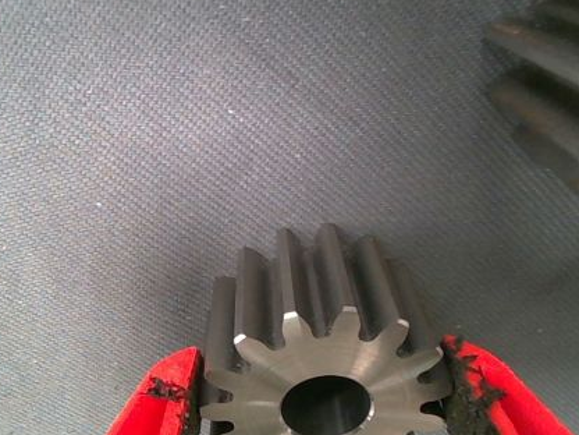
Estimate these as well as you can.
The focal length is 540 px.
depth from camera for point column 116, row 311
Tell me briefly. The depth is 106mm.
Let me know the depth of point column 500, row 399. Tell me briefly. It's roughly 75mm from the lens.
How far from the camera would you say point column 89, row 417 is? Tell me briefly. Point column 89, row 417 sits about 121mm away.
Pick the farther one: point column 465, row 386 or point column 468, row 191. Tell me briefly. Point column 468, row 191 is farther.
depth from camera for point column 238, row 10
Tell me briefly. The depth is 82mm.
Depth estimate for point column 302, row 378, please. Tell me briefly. About 82mm from the camera.
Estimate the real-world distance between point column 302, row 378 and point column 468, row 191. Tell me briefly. Approximately 46mm.
